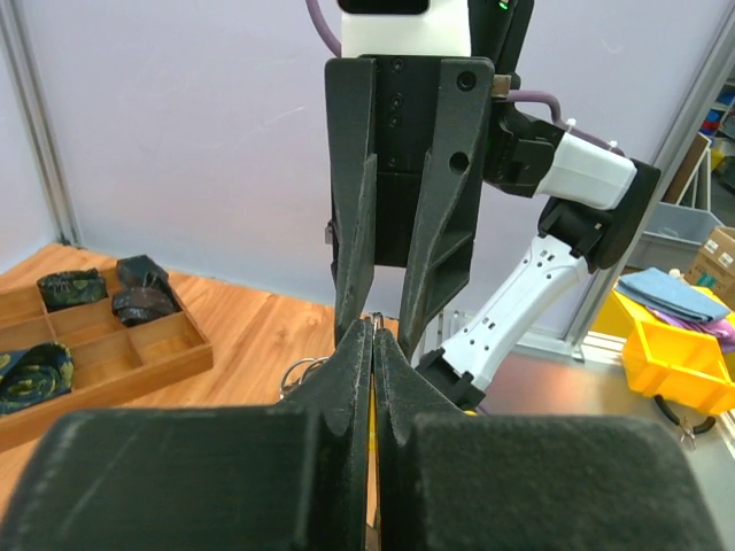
What is the true 3D distance from the surface at column 209, row 286 to the surface at column 378, row 168? (Unit: centimetres) Digits only.
Answer: 68.9
Give me the depth of the surface at column 490, row 218. (Unit: centimetres) Digits only.
Answer: 76.9
Is the surface at column 257, row 210 or is the surface at column 662, row 108 the farther one from the camera?
Answer: surface at column 257, row 210
Can you estimate how far the surface at column 500, row 207 is from the surface at column 257, row 210? (Unit: centimetres) Digits only.
Answer: 43.1
In this image, which is closer: the surface at column 378, row 168 or the surface at column 500, row 207?
Answer: surface at column 378, row 168
Could you tell me how far apart the surface at column 662, row 108 and the surface at column 490, row 218 really are? (Unit: centimetres) Digits only.
Answer: 28.6
What's the depth to the surface at column 293, row 277? (Unit: centimetres) Digits only.
Answer: 88.9
